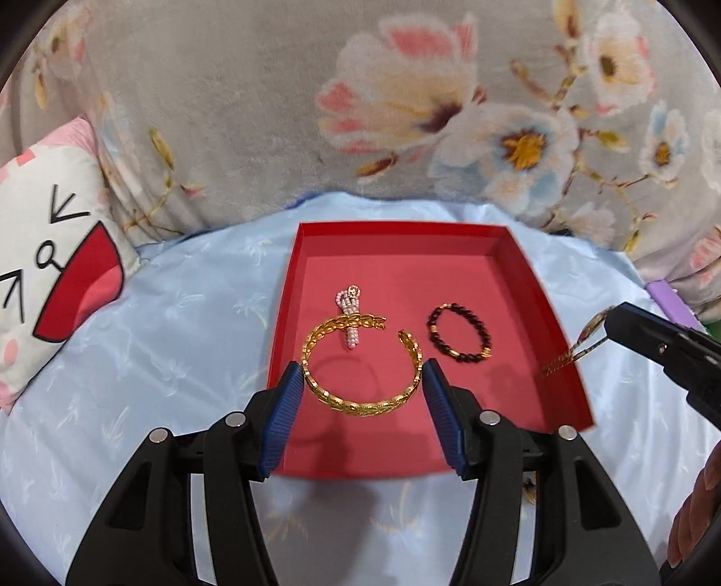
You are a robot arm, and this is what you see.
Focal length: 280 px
Find the distance between the spot at pixel <330, 195> and the grey floral blanket seen at <270, 112>. Give it in inches. about 5.4 in
Checking: how far is the red tray seen at <514, 274> from my camera right now in inches? about 10.9 in
Could you check if the grey floral blanket seen at <270, 112> is closer to the camera than 20 in? Return a boolean. true
Less than 4 in between the lens and the spot at pixel <192, 83>? Return a boolean. false
How much distance separates the camera from the spot at pixel <316, 243> in inches? about 12.0 in
Camera-to-spot at pixel <413, 508> range in inches? about 5.9 in
Would the spot at pixel <330, 195> be farther from the viewpoint than the spot at pixel <379, 337>? Return a boolean. true
